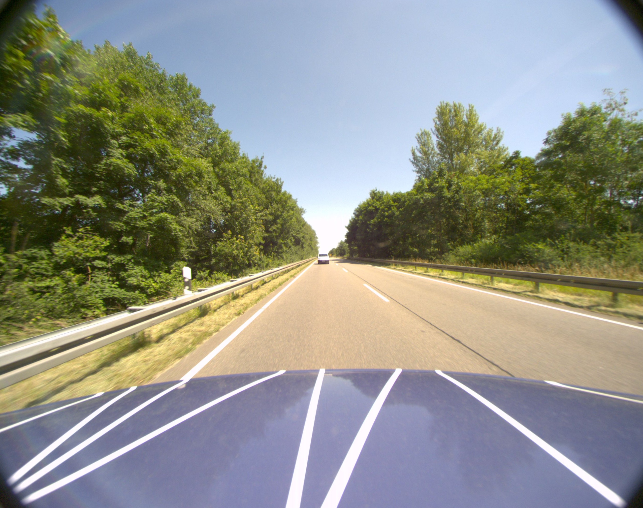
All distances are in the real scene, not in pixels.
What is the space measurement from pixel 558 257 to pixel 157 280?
785 inches

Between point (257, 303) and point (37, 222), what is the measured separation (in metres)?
13.0

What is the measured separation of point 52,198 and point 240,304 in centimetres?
763

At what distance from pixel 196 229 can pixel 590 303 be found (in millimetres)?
16873

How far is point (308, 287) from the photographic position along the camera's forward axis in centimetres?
1144

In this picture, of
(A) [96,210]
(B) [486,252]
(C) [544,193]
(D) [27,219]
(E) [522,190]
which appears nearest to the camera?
(A) [96,210]

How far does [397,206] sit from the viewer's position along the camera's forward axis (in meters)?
29.1

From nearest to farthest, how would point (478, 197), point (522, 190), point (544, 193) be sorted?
point (544, 193) < point (522, 190) < point (478, 197)

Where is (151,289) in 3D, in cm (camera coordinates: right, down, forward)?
(-729, 140, 962)

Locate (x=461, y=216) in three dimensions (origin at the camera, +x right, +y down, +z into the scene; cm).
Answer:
(1506, -434, 2448)

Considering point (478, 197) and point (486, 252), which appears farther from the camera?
point (478, 197)

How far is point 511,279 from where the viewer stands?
8.18 m

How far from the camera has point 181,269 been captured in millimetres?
10150

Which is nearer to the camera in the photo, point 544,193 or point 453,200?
point 544,193

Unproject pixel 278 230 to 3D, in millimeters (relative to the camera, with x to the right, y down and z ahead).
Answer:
(-5351, -3139, 27315)

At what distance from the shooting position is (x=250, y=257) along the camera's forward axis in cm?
1874

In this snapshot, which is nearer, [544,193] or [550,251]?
[550,251]

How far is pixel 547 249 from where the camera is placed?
38.1 feet

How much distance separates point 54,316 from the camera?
6.72 metres

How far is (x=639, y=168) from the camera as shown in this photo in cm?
1249

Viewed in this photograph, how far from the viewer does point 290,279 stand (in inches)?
591

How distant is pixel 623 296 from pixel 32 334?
14.6 metres

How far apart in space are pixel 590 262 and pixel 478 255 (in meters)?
5.38
